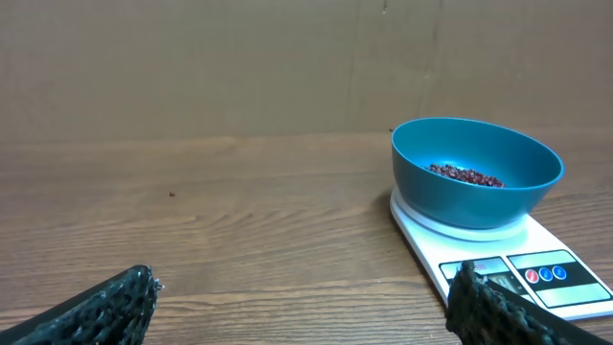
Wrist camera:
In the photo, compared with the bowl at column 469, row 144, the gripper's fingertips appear lower.
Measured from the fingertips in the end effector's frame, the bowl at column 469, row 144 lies 21.0 cm to the right, 7.1 cm down and 30.7 cm forward.
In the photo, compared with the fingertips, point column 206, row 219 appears higher.
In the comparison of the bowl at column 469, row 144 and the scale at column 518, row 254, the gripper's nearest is the scale.
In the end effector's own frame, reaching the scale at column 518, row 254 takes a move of 21.0 cm to the right, 13.5 cm down and 17.0 cm forward.
